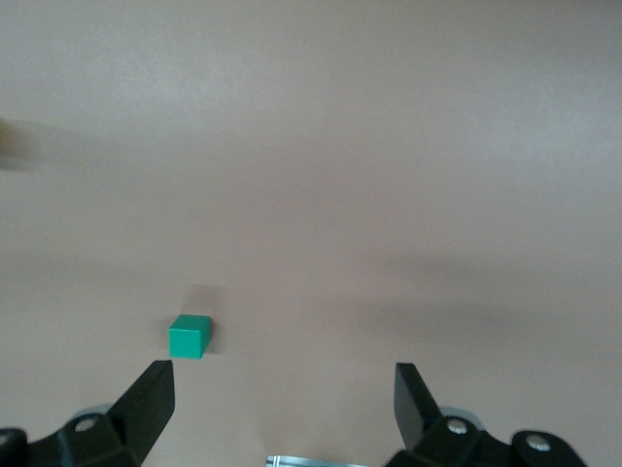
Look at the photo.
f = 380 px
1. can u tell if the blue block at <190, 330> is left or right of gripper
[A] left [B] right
[A]
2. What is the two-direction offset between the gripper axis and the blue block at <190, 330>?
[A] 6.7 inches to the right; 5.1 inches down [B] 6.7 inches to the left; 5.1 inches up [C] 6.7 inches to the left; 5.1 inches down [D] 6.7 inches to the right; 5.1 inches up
[C]
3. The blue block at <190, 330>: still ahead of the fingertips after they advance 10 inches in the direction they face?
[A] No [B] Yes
[B]
